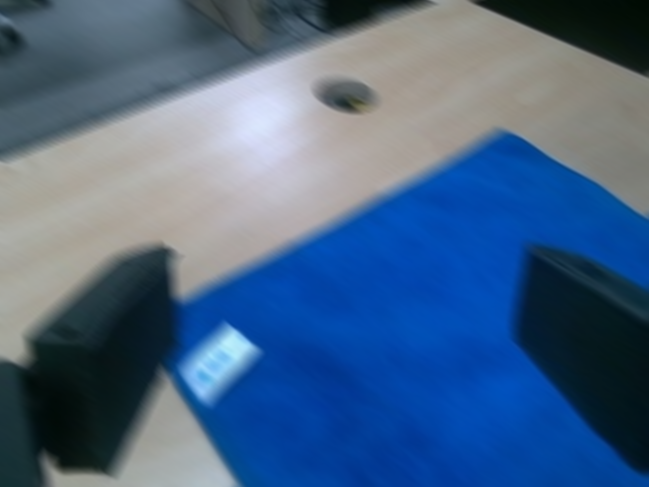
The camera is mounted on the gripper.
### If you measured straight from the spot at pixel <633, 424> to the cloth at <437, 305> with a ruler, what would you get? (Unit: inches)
7.0 inches

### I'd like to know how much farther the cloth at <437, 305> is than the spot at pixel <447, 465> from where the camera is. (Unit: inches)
2.1 inches

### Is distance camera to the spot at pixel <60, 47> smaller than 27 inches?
No

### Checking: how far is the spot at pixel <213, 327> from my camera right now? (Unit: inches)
8.9 inches

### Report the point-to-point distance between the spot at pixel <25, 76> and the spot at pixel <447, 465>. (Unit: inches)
66.5 inches

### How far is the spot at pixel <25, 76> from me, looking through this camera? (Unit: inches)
53.9 inches

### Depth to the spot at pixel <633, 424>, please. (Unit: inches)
2.7 inches

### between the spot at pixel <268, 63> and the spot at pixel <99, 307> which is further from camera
The spot at pixel <268, 63>

